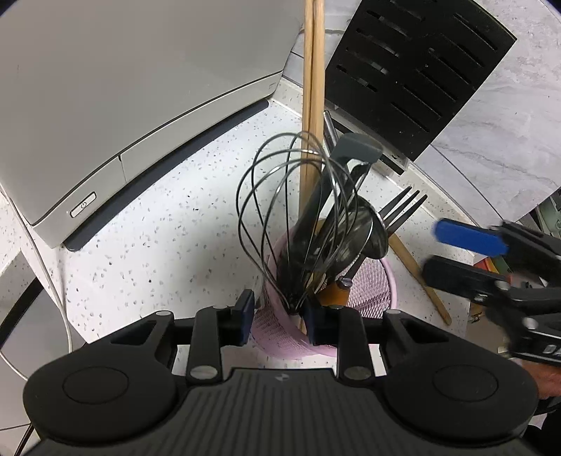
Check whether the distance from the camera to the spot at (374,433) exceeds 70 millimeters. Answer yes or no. No
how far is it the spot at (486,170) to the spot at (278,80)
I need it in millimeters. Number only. 339
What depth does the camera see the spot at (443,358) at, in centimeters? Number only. 5.5
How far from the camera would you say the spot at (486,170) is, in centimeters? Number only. 28.5
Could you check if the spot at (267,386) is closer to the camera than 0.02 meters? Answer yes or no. No
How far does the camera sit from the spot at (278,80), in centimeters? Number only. 34.7
